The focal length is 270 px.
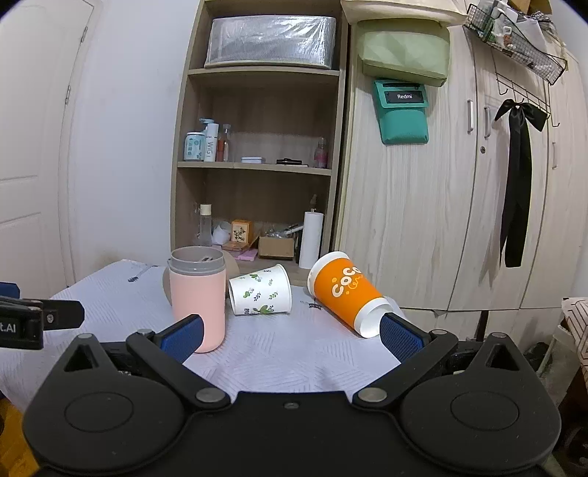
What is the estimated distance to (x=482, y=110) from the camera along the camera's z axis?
57.1 centimetres

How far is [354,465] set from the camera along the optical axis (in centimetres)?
3.7

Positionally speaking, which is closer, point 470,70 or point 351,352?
point 351,352

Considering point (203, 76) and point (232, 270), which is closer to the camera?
point (232, 270)

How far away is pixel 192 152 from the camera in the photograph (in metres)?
0.738

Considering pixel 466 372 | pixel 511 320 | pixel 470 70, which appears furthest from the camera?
pixel 511 320

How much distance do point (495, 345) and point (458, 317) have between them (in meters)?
0.847

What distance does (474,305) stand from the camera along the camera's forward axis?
73.9cm

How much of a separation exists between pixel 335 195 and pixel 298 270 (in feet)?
0.855

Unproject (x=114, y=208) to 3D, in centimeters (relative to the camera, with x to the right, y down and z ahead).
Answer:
(-88.0, -23.1, 113.6)

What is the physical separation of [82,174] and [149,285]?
1168 millimetres

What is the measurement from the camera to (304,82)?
0.723 metres

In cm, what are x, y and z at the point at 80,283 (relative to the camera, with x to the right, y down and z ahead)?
(-38.9, 5.2, 39.0)

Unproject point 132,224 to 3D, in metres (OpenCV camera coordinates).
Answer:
(-0.768, -0.147, 1.156)

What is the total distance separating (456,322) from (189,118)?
1084mm

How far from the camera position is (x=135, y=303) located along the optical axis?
36.8 centimetres

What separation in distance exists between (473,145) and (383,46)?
36.9cm

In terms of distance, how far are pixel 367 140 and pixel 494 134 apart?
1.355 ft

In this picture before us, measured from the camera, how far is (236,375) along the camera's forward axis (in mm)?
263

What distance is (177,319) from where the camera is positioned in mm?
278

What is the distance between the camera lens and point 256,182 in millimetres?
1001

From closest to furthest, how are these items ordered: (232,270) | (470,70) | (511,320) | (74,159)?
(232,270) → (470,70) → (511,320) → (74,159)

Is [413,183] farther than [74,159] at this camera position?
No
